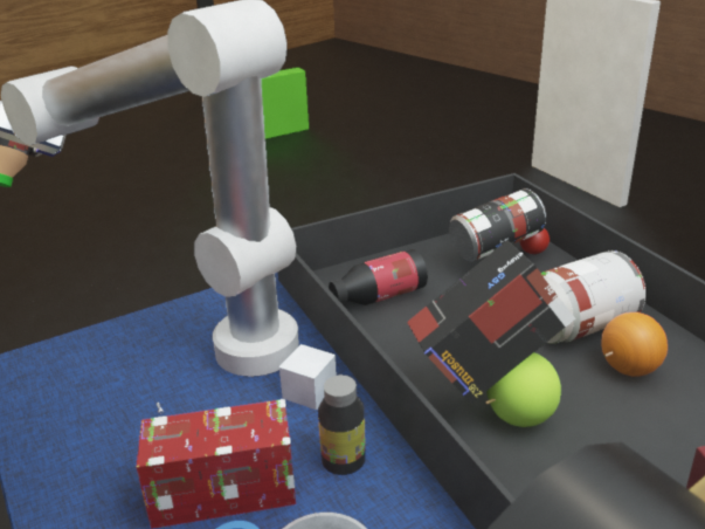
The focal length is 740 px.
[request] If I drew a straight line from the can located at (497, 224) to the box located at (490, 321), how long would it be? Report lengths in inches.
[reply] approx. 11.8 inches
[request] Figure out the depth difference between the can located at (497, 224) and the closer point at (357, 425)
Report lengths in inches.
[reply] approx. 10.8 inches
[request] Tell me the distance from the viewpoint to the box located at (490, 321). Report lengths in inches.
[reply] approx. 27.4 inches
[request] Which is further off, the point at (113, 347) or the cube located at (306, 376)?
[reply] the point at (113, 347)
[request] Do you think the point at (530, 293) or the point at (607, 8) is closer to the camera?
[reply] the point at (530, 293)
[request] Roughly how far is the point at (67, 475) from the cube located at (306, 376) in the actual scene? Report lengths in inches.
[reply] approx. 9.8 inches
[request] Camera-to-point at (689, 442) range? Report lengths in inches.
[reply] approx. 28.7 inches
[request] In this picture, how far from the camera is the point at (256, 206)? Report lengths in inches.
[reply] approx. 30.1 inches
